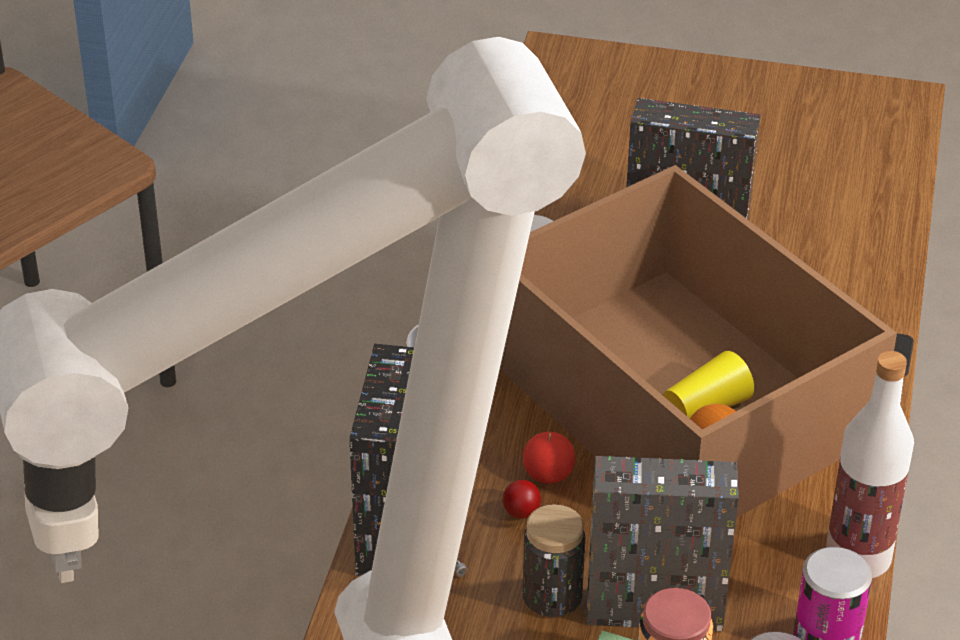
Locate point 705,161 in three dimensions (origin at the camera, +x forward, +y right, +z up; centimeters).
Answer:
(280.7, 28.9, 20.3)

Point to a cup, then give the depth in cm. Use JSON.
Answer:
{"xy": [713, 385], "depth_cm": 264.8}

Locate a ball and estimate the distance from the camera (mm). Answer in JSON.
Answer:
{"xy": [521, 499], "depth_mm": 2530}

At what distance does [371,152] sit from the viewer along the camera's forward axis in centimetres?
184.7

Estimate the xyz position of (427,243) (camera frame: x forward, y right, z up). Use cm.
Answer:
(404.2, -9.7, 14.1)

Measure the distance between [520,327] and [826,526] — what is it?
0.438m

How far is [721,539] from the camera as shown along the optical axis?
2335 millimetres

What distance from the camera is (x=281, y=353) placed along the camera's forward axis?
381.0 cm

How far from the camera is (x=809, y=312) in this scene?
266.6 centimetres

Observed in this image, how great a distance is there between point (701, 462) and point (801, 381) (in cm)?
22.0

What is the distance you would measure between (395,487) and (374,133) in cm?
227.5

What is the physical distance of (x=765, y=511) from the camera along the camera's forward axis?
257.1 centimetres

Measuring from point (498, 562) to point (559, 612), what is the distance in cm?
11.0

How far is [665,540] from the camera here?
2341mm

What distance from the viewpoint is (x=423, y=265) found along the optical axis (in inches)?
157.23

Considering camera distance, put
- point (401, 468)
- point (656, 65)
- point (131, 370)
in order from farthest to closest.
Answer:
point (656, 65) > point (401, 468) > point (131, 370)

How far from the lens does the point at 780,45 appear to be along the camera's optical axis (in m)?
4.539

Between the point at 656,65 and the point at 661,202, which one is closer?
the point at 661,202

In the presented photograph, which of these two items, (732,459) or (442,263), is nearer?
(442,263)
